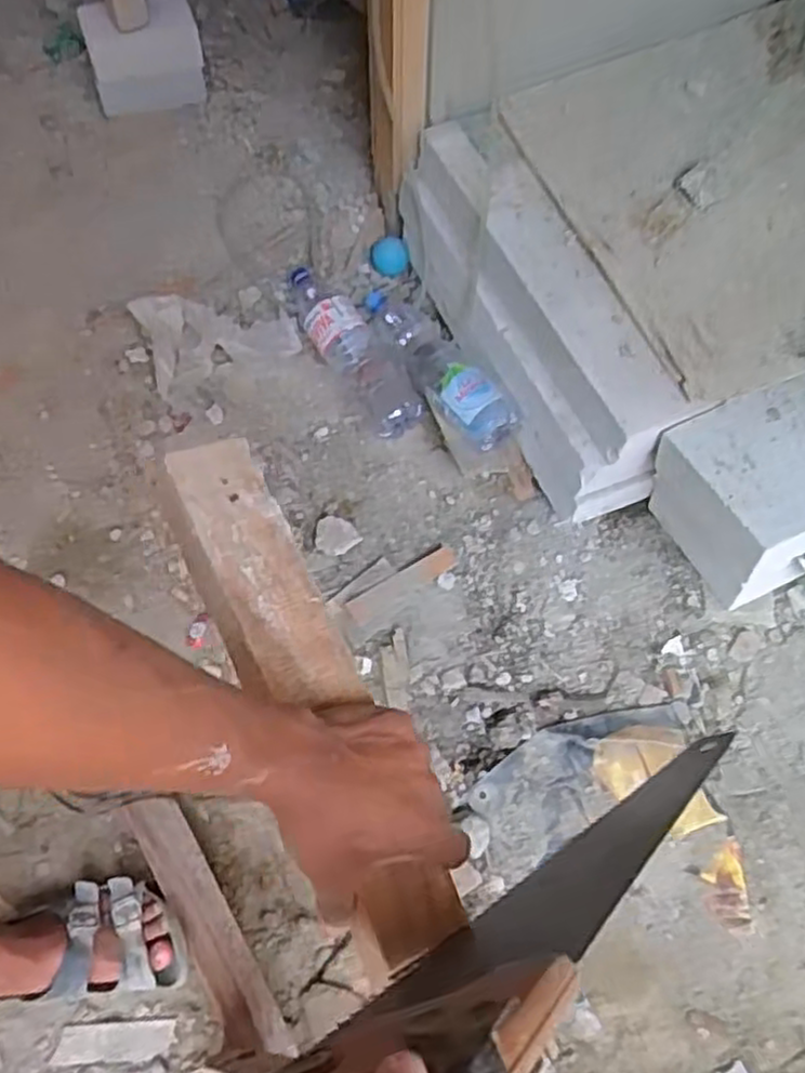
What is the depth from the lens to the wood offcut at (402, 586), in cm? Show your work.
Opposite edges: (344, 621), (454, 553)
Actual span across the view ≈ 18.6 cm
Span in the image = √((454 − 344)² + (621 − 553)²) = 129 px
Focal length ≈ 780 px
Distance from the camera = focal length × actual span / span in the image = 780 × 18.6 / 129 = 112.5 cm
